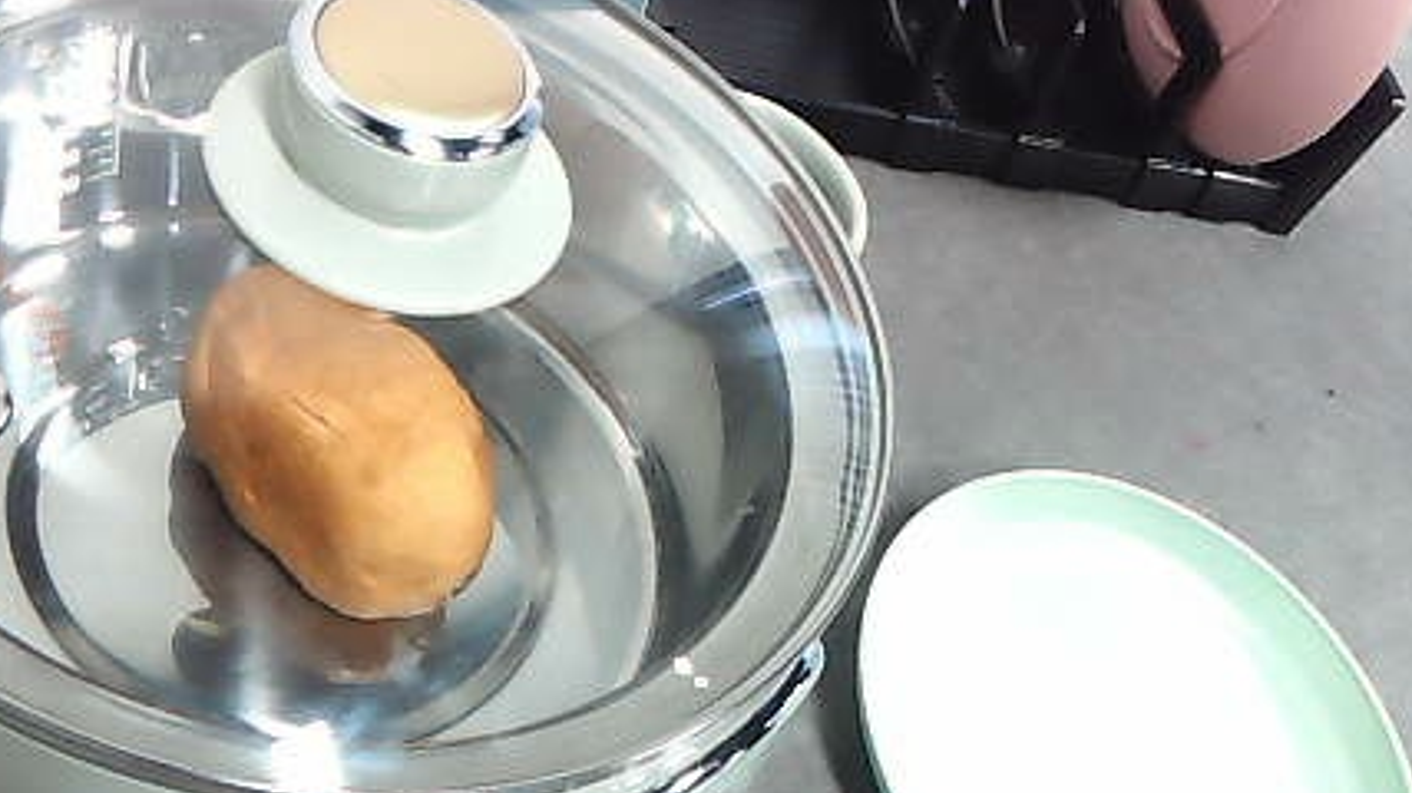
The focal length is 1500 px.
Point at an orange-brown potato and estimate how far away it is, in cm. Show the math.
Location: (335, 434)
Opposite edges: (208, 309), (470, 571)
Span in the image = √((470 - 208)² + (571 - 309)²) = 371 px
Actual span ≈ 8.5 cm
Depth = focal length · actual span / span in the image = 1500 · 8.5 / 371 = 34.4 cm
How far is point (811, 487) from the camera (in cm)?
34.2
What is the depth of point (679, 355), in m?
0.41
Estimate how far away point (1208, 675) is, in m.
0.54
